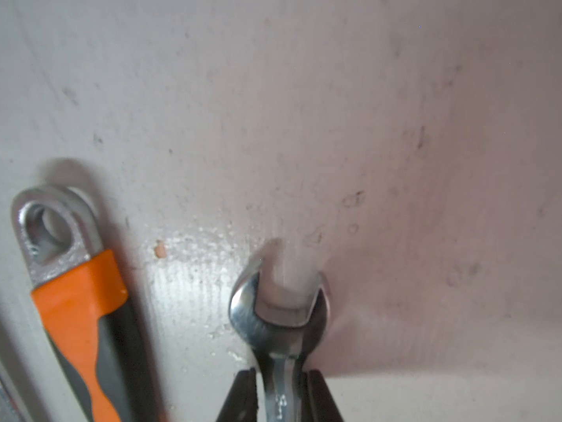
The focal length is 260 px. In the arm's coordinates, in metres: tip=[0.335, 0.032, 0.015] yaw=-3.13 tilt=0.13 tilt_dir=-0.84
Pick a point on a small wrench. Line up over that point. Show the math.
Small wrench: at (279, 311)
Where the gripper would land: (288, 386)
Offset right in the image ≈ -0.004 m
Offset up in the image ≈ 0.028 m
Image right, in the arm's axes = (cos(yaw), sin(yaw)) = (cos(-3.13), sin(-3.13)) = (-1.000, -0.012)
Image up, in the arm's axes = (-sin(yaw), cos(yaw)) = (0.012, -1.000)
Move = offset right * image right + offset up * image up = -0.004 * (-1.000, -0.012) + 0.028 * (0.012, -1.000) = (0.004, -0.028) m
Goal = tip + move = (0.335, 0.032) + (0.004, -0.028) = (0.339, 0.004) m
Distance to move = sqrt(0.004^2 + (-0.028)^2) = 0.028 m
Lined up before the move (within 0.02 m)? 0.028 >= 0.02, so no
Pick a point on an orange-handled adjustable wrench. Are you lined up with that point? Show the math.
Orange-handled adjustable wrench: at (91, 346)
Where the gripper would land: (288, 386)
Offset right in the image ≈ -0.065 m
Offset up in the image ≈ 0.018 m
Image right, in the arm's axes = (cos(yaw), sin(yaw)) = (cos(-3.13), sin(-3.13)) = (-1.000, -0.012)
Image up, in the arm's axes = (-sin(yaw), cos(yaw)) = (0.012, -1.000)
Move = offset right * image right + offset up * image up = -0.065 * (-1.000, -0.012) + 0.018 * (0.012, -1.000) = (0.065, -0.017) m
Goal = tip + move = (0.335, 0.032) + (0.065, -0.017) = (0.400, 0.015) m
Distance to move = sqrt(0.065^2 + (-0.017)^2) = 0.067 m
Lined up (within 0.02 m)? 0.067 >= 0.02, so no
